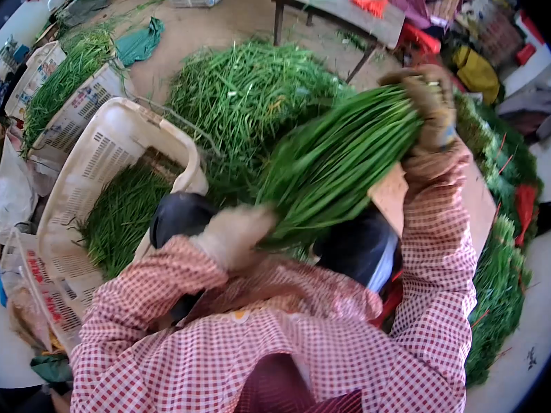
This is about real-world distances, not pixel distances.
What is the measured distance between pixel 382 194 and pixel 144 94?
1.176m

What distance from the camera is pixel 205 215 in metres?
0.399

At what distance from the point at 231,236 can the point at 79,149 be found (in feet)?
2.330

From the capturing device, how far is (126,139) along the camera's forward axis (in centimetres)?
69.9

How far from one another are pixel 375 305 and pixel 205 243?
34.4cm

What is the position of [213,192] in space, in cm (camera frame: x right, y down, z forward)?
(-23.4, -5.3, 78.8)

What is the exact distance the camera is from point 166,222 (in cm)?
36.6

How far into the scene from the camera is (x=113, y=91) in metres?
0.667

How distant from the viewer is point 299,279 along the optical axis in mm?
421

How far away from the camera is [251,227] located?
0.315 m

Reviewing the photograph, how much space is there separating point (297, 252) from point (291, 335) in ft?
1.923

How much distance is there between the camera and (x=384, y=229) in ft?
1.324

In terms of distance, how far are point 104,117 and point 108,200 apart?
0.353m

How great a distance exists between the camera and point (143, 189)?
78.0 centimetres

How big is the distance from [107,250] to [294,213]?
81.4 cm

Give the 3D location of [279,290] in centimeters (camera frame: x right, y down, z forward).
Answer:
(0.8, 15.0, 36.4)

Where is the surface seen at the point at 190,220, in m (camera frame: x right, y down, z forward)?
(-0.161, 0.027, 0.382)

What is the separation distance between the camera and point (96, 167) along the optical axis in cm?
61.1
